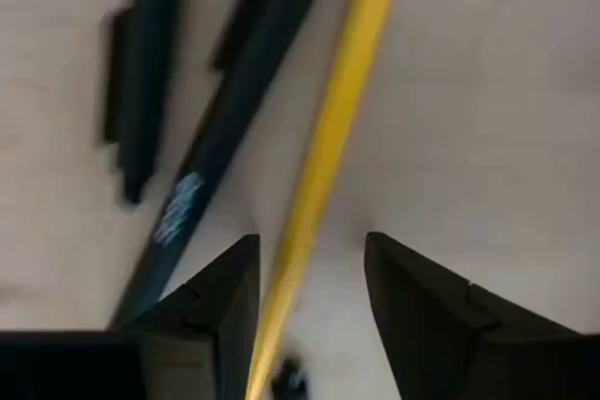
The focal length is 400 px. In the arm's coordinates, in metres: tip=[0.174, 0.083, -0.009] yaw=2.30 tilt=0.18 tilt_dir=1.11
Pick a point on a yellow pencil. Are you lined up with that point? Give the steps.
Yellow pencil: at (327, 153)
Where the gripper would land: (309, 242)
Gap right in the picture ≈ 0.003 m
Gap up in the picture ≈ 0.027 m
Picture right, in the arm's axes = (cos(yaw), sin(yaw)) = (cos(2.30), sin(2.30)) = (-0.666, 0.746)
Picture up, in the arm's axes = (-sin(yaw), cos(yaw)) = (-0.746, -0.666)
Move = gap right * picture right + gap up * picture up = 0.003 * (-0.666, 0.746) + 0.027 * (-0.746, -0.666) = (-0.022, -0.016) m
Target = tip + move = (0.174, 0.083) + (-0.022, -0.016) = (0.152, 0.067) m
Length of the move = sqrt((-0.022)^2 + (-0.016)^2) = 0.027 m
Lined up (within 0.02 m)? 0.027 >= 0.02, so no
